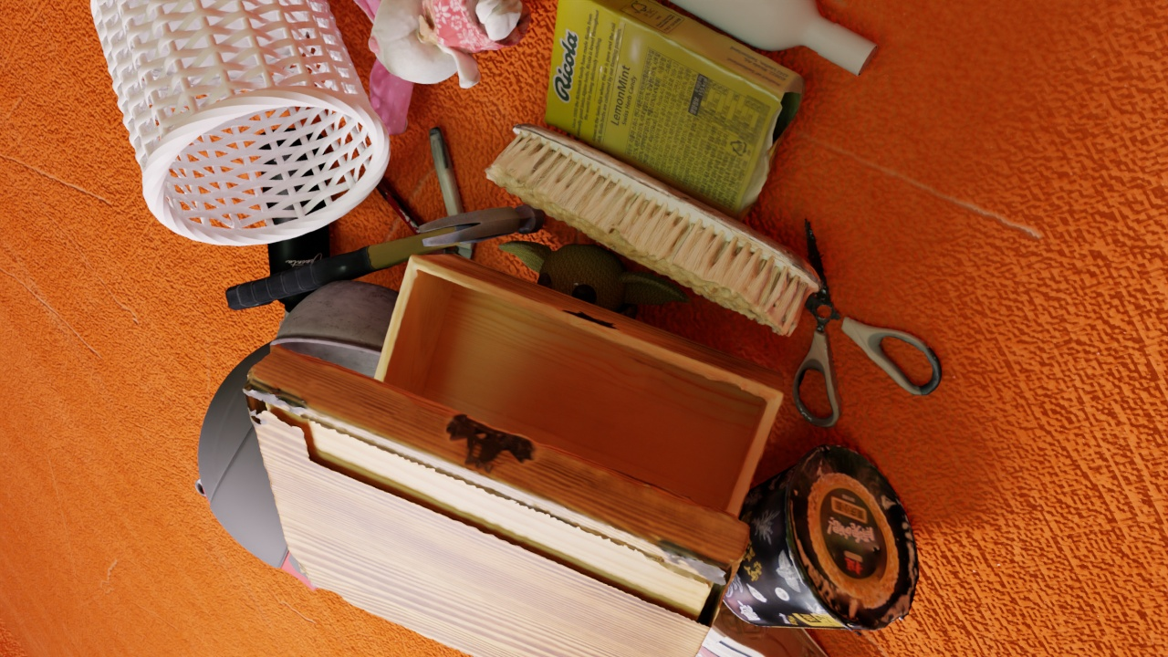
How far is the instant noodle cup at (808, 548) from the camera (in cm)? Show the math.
Edge pixels: (733, 577), (918, 576)
Real size ≈ 14.4 cm
Size in pixels = √((918 − 733)² + (577 − 576)²) = 185 px
Focal length ≈ 840 px
Depth = focal length × real size ÷ size in pixels = 840 × 14.4 ÷ 185 = 65.4 cm
